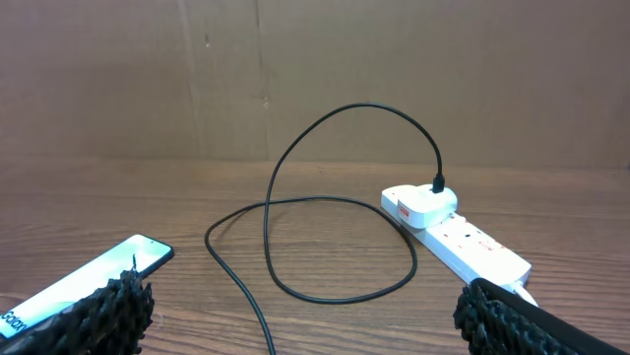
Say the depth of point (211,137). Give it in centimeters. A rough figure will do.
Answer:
66 centimeters
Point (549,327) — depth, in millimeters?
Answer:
65 millimeters
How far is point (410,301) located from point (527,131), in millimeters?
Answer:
434 millimeters
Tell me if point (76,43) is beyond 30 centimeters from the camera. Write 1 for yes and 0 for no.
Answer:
1
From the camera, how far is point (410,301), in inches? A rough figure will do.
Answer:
13 inches
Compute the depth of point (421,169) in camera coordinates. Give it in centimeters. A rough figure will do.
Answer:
60 centimeters
